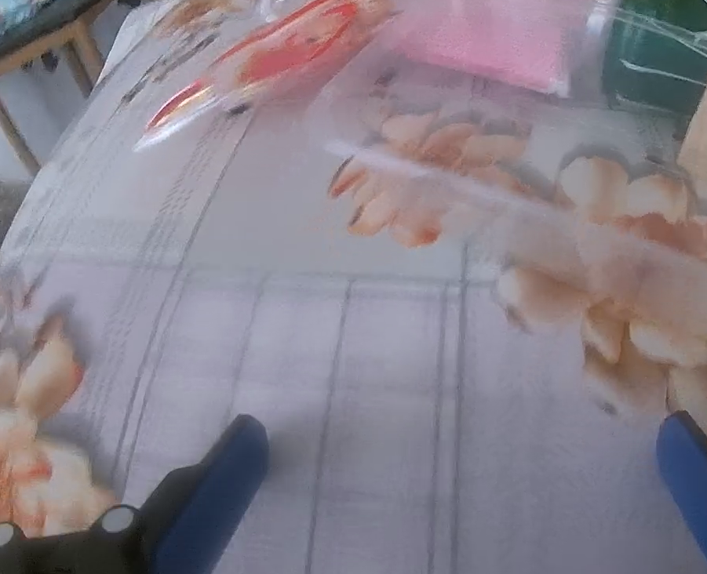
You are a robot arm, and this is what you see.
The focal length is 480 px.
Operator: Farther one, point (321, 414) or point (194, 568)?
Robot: Point (321, 414)
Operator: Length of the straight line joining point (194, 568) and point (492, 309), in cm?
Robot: About 10.9 centimetres
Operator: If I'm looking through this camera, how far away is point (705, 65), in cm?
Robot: About 14.1 centimetres
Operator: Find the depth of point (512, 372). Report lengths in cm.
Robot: About 13.0 centimetres
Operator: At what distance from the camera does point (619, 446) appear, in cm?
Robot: About 11.1 centimetres
